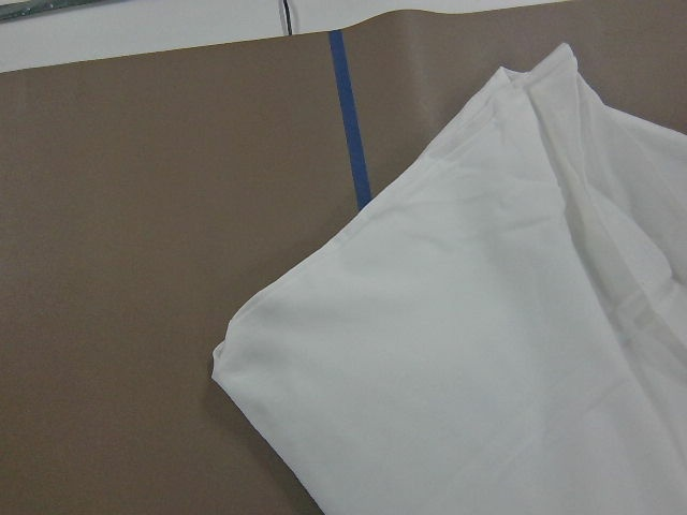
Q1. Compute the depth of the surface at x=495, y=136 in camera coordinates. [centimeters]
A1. Depth: 35.0 cm.

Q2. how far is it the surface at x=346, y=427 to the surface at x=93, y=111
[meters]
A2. Around 0.281 m.

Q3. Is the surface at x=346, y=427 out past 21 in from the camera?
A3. Nope

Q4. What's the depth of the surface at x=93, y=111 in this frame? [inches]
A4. I'd say 14.1 in.

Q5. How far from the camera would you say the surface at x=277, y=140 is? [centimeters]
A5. It's about 35.0 cm away.

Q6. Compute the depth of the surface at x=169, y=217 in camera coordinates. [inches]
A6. The camera is 13.1 in from the surface at x=169, y=217.

